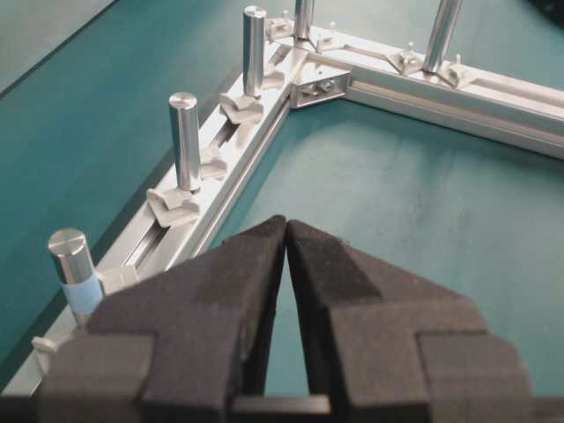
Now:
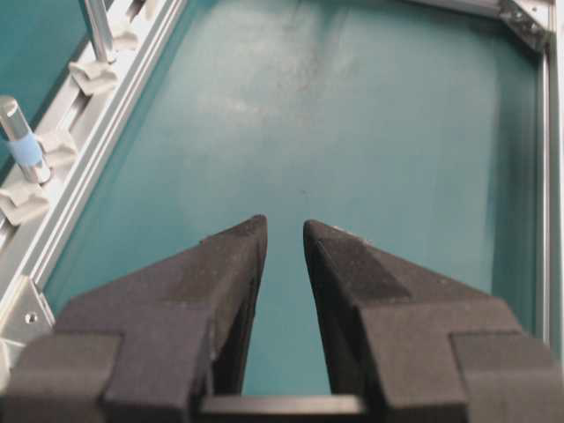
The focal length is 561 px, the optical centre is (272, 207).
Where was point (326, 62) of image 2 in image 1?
[432, 210]
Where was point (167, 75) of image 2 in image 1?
[252, 206]
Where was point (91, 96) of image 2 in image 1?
[168, 223]
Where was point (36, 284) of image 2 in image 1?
out of view
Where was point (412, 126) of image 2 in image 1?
[538, 297]
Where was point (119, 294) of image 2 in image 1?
on the gripper
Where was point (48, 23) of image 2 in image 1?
[128, 136]
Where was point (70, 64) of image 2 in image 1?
[151, 186]
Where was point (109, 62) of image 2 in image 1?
[194, 187]
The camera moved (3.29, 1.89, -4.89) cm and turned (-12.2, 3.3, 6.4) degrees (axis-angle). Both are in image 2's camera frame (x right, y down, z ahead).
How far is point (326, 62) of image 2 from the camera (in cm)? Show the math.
Match in image 1: (432, 210)
Lens distortion: small
Corrected for the turn = (432, 210) rotated by (12.2, -3.3, -6.4) degrees = (394, 73)
Parallax in x = 394 − 326 = 68 px
Pixels from centre = 394 − 272 = 122 px
Depth = (focal length × move right − pixels from centre × move ahead) ÷ parallax = (561 × 3.29 − 122 × (-4.89)) ÷ 68 = (1845.69 − (-596.58)) ÷ 68 = 2442.27 ÷ 68 = 35.9 cm
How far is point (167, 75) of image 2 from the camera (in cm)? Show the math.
Match in image 1: (252, 206)
Lens distortion: small
Corrected for the turn = (252, 206) rotated by (12.2, -3.3, -6.4) degrees = (212, 89)
Parallax in x = 212 − 167 = 45 px
Pixels from centre = 212 − 272 = -60 px
Depth = (focal length × move right − pixels from centre × move ahead) ÷ parallax = (561 × 3.29 − (-60) × (-4.89)) ÷ 45 = (1845.69 − 293.4) ÷ 45 = 1552.29 ÷ 45 = 34.5 cm
